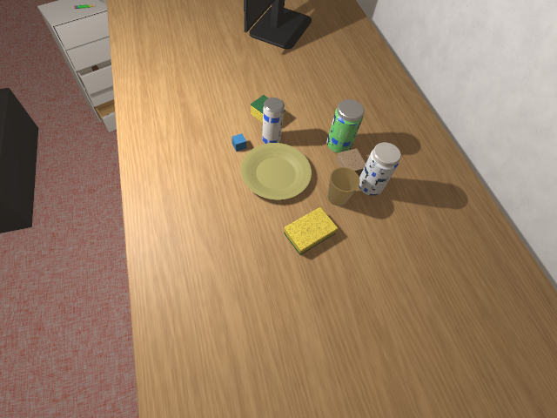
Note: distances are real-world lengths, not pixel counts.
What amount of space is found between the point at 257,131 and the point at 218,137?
4.37 inches

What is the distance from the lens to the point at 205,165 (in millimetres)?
934

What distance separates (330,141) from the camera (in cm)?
97.0

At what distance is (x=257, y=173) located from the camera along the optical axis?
927 millimetres

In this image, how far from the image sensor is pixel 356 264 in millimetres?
819

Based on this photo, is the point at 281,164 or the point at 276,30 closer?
the point at 281,164

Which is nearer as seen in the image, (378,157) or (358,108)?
(378,157)

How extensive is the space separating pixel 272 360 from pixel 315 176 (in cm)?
47.5

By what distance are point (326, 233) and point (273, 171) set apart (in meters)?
0.23

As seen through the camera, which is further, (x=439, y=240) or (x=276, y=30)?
(x=276, y=30)

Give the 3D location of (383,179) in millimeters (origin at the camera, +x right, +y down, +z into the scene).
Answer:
(257, -72, 854)

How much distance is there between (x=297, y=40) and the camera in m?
1.23

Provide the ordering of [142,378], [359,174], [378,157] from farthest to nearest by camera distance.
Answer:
[359,174] → [378,157] → [142,378]

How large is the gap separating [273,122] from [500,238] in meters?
0.65

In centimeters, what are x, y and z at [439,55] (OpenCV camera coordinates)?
(49.8, -47.4, 107.3)

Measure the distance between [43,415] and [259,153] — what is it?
4.011 ft

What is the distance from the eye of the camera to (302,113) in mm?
1059

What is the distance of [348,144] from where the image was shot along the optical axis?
95.3 cm

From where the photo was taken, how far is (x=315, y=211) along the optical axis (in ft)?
2.80

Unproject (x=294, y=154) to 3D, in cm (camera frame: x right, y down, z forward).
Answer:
(4.4, -15.0, 95.7)

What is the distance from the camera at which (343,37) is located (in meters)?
1.27

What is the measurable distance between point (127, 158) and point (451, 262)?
0.86 meters

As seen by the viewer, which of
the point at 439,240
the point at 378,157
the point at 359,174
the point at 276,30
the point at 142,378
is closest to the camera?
the point at 142,378
